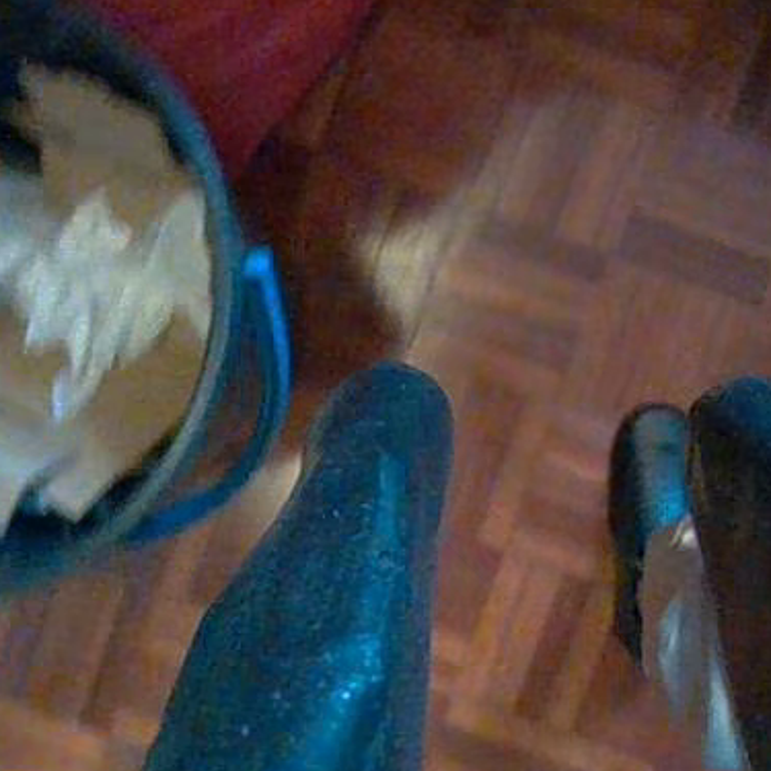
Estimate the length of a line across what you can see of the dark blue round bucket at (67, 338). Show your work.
Actual size ≈ 29.0 cm
Edges: (67, 3), (67, 570)
Size in pixels = 570 − 3 = 567 px
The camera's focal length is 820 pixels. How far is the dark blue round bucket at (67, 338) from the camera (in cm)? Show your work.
Depth = focal length × actual size ÷ size in pixels = 820 × 29.0 ÷ 567 = 41.9 cm
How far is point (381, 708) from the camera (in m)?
0.056
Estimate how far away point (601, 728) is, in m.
0.662
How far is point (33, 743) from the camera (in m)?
0.677
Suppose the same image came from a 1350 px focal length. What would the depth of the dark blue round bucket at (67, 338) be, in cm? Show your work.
Depth = focal length × actual size ÷ size in pixels = 1350 × 29.0 ÷ 567 = 69.0 cm
